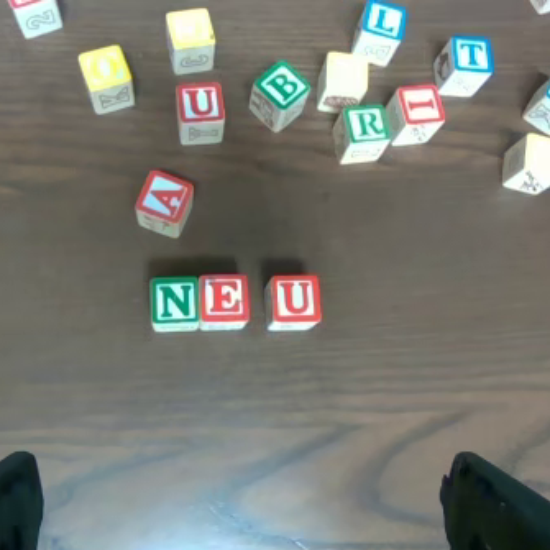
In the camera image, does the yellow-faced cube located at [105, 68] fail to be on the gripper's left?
no
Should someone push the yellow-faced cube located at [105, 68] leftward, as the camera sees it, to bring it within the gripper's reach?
no
